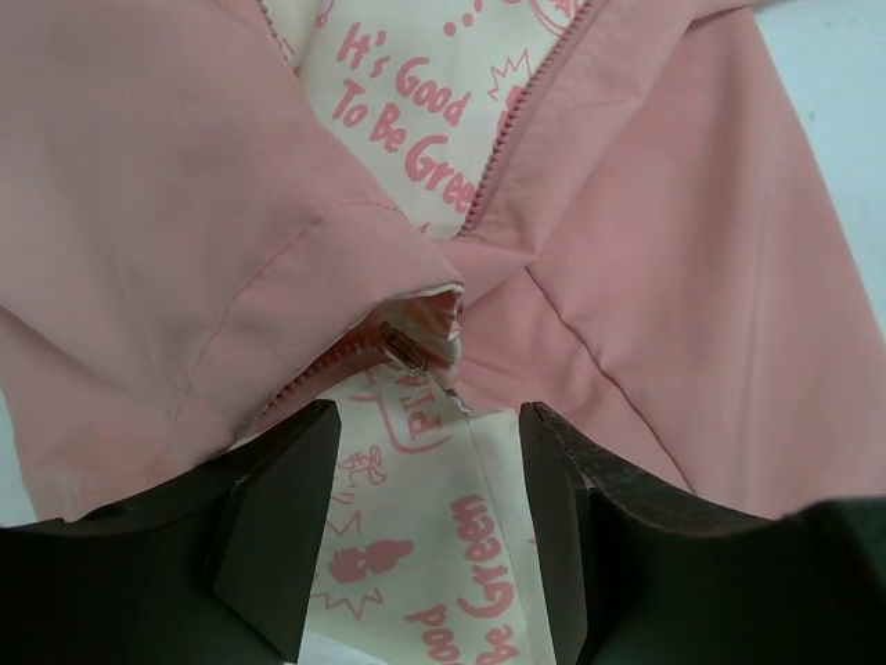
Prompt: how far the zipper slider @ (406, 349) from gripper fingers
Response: 2.2 centimeters

